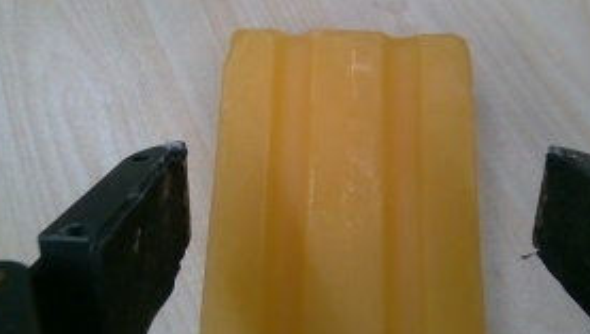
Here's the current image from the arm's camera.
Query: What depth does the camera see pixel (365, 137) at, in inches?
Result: around 4.9 in
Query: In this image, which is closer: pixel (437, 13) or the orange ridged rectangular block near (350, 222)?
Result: the orange ridged rectangular block near (350, 222)
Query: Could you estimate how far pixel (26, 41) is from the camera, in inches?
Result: around 6.7 in
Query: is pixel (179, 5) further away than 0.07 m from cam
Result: yes
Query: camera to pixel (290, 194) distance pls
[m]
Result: around 0.123 m
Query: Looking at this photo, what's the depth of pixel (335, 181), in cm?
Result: around 12.3 cm
